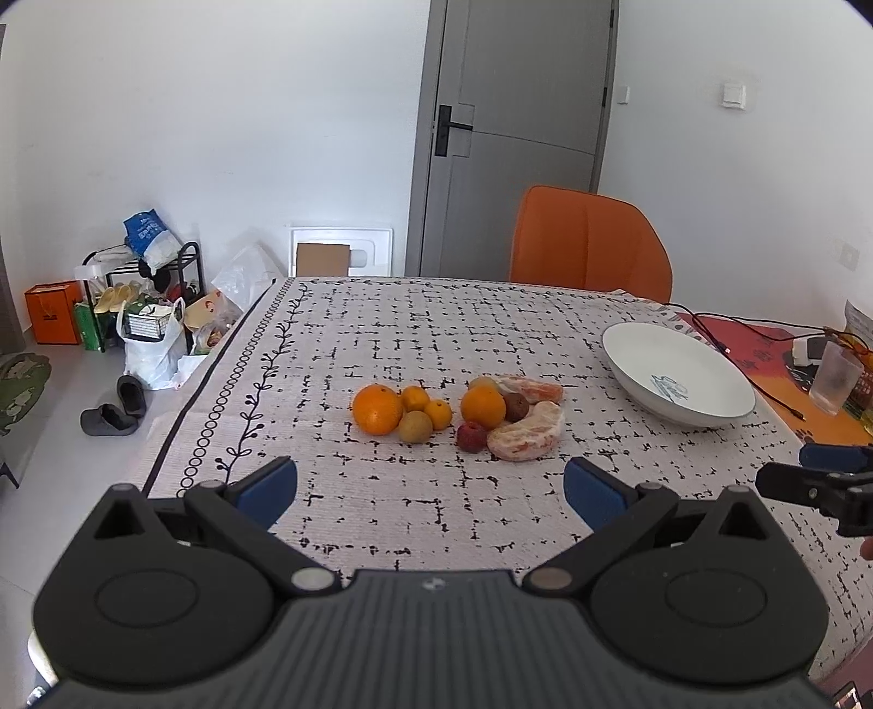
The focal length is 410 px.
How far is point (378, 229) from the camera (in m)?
1.723
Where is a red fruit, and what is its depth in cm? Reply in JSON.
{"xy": [471, 434], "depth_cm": 30.9}
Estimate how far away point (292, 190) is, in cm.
159.4
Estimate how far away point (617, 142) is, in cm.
149.2
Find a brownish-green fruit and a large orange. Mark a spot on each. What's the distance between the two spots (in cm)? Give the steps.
Brownish-green fruit: at (416, 427), depth ≈ 31.0 cm
Large orange: at (377, 409), depth ≈ 30.9 cm
Difference in the image plane ≈ 3.3 cm
Depth difference = 31.0 − 30.9 = 0.1 cm
Distance = √(difference in the image plane² + depth difference²) = √(3.3² + 0.1²) = 3.3 cm
